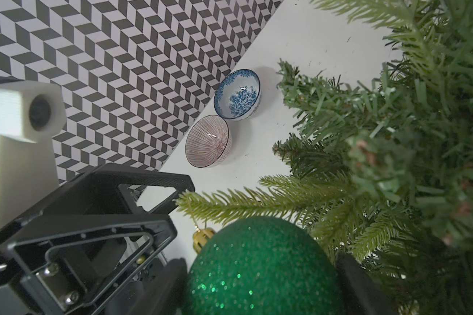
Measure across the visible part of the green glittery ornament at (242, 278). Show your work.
Actual size ≈ 4.5 cm
Opposite edges: (187, 278), (338, 278)
Apparent size = 338 − 187 = 151 px
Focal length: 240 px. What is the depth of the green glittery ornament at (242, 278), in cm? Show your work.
Depth = focal length × actual size ÷ apparent size = 240 × 4.5 ÷ 151 = 7.2 cm
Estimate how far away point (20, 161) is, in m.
0.153
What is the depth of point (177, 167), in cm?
64.3
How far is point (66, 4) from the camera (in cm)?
43.5
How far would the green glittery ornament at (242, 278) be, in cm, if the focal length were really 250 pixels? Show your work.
Depth = focal length × actual size ÷ apparent size = 250 × 4.5 ÷ 151 = 7.5 cm
